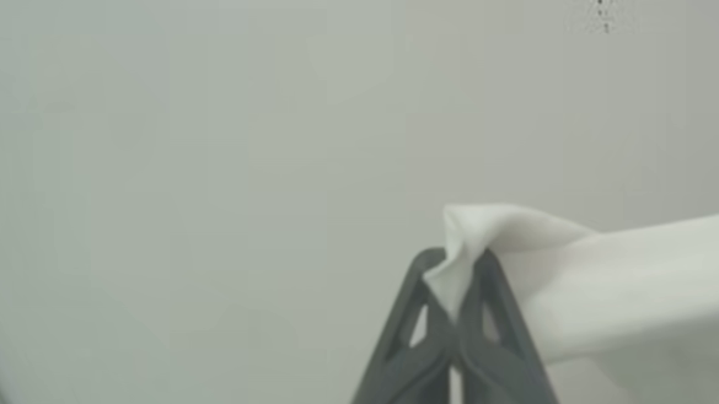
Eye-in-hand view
point 75,329 observed depth (centimeters)	72.0
distance from point 355,85 to point 536,176 (centimeters)	20.8
spatial distance point 178,197 to point 664,42 (centimeters)	52.8
direct distance point 52,143–point 23,236 (centimeters)	10.8
point 178,197 depth value (centimeters)	67.9
which nearer point 536,176 or point 23,236	point 536,176
point 355,85 depth value (centimeters)	63.0
